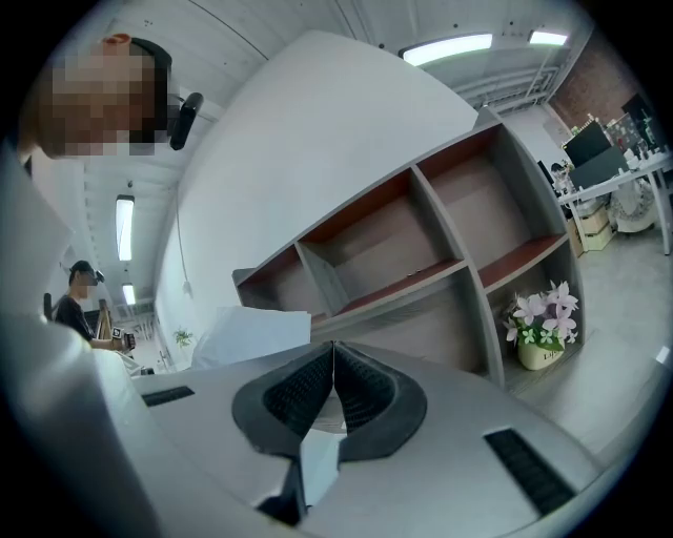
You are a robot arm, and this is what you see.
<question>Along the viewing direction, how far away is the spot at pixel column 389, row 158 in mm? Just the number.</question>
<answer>399</answer>
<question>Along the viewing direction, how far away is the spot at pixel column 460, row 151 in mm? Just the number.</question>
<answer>259</answer>
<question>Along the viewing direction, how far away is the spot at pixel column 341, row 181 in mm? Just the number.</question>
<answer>464</answer>
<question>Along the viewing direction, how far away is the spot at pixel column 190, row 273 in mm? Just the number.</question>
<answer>1029</answer>
